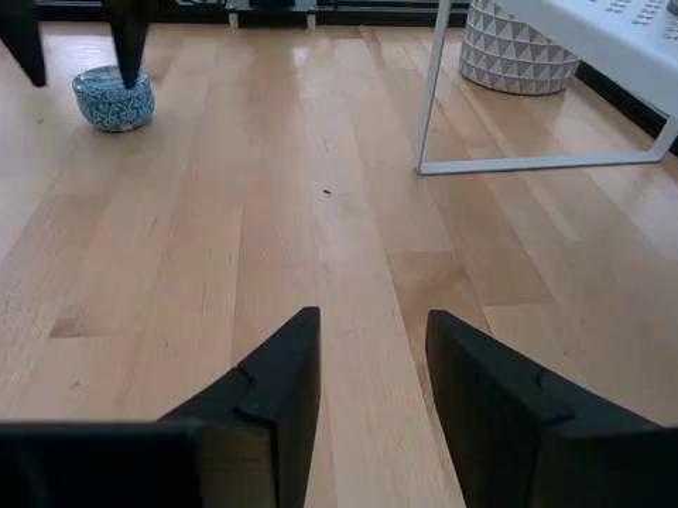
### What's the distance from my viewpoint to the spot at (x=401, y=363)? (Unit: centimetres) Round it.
23 cm.

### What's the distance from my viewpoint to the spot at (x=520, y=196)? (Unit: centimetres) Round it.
35 cm.

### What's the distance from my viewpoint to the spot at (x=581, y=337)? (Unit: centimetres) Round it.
25 cm.

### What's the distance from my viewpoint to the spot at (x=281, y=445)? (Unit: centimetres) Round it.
6 cm.

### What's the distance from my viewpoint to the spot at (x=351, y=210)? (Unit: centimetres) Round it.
33 cm.

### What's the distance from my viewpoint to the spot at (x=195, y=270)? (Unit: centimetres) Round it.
27 cm.

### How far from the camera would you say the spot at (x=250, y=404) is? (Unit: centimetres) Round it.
6 cm.

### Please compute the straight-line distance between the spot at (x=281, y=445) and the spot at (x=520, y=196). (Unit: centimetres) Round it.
33 cm.

